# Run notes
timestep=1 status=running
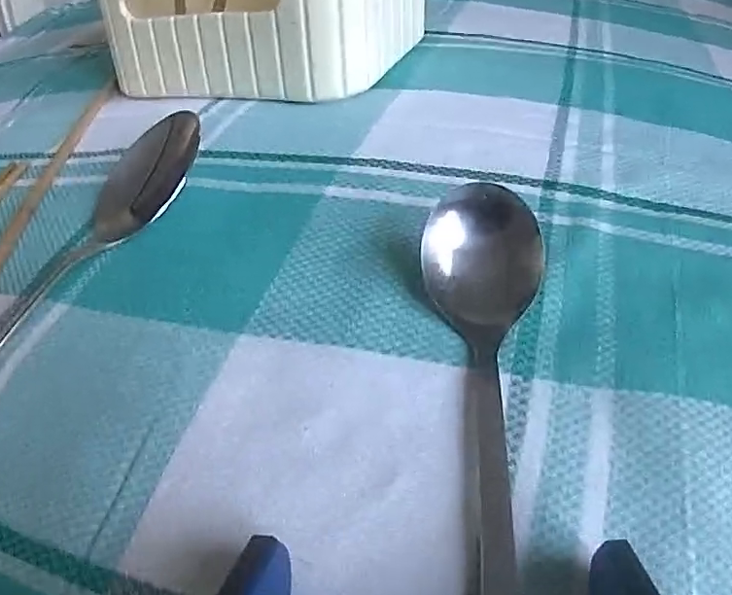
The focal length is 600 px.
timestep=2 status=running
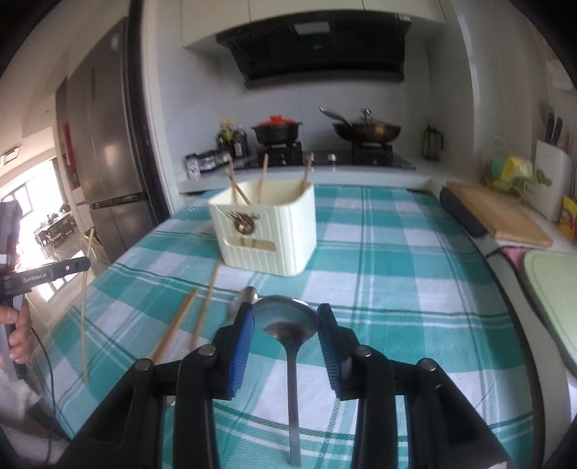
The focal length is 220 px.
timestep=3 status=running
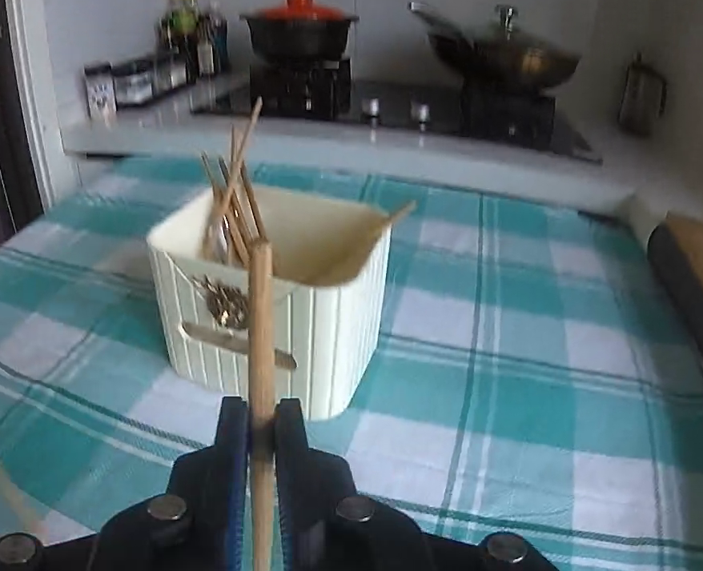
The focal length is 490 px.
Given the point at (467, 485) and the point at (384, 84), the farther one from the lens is the point at (384, 84).
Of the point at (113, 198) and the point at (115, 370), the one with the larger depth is the point at (113, 198).
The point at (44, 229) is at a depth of 58.7 centimeters.
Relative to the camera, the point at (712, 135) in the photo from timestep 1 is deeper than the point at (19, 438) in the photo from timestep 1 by 10.4 centimeters.
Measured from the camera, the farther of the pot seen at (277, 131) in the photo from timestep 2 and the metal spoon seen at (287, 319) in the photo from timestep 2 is the pot.
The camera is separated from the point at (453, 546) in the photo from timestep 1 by 12.0 centimeters.
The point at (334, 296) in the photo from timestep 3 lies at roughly 30.2 centimeters from the camera.
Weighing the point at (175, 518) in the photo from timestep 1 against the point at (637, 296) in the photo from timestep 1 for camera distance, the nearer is the point at (175, 518) in the photo from timestep 1.
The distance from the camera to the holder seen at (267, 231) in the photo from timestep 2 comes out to 32.8 centimeters.
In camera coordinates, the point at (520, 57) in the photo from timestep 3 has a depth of 78.6 centimeters.
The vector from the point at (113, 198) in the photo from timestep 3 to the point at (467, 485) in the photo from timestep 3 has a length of 62.9 centimeters.
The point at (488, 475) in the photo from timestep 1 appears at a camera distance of 13.0 centimeters.
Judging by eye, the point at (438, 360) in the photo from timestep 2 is 19.1 centimeters from the camera.
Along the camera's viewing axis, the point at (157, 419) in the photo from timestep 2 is 4.3 centimeters out.
